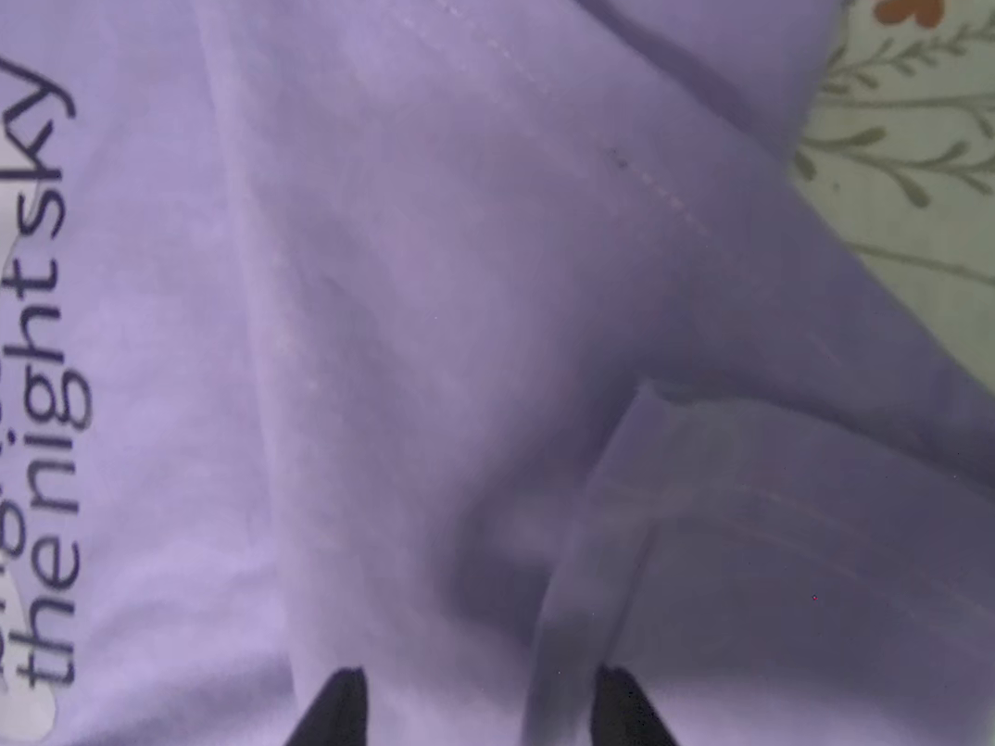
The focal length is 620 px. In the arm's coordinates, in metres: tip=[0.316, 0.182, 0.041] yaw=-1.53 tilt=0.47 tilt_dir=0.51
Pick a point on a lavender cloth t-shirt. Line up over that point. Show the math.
Lavender cloth t-shirt: pixel (245, 302)
Spot straight below the gripper: (497, 644)
Error right in the picture ≈ -0.049 m
Error up in the picture ≈ 0.057 m
Picture right, in the arm's axes = (cos(yaw), sin(yaw)) = (cos(-1.53), sin(-1.53)) = (0.041, -0.999)
Picture up, in the arm's axes = (-sin(yaw), cos(yaw)) = (0.999, 0.041)
Move = error right · picture right + error up · picture up = -0.049 · (0.041, -0.999) + 0.057 · (0.999, 0.041) = (0.055, 0.051) m
Target = tip + move = (0.316, 0.182) + (0.055, 0.051) = (0.371, 0.233) m
Distance to move = √(0.055² + 0.051²) = 0.075 m
Lined up to begin with (within 0.02 m)? 0.075 ≥ 0.02, so no
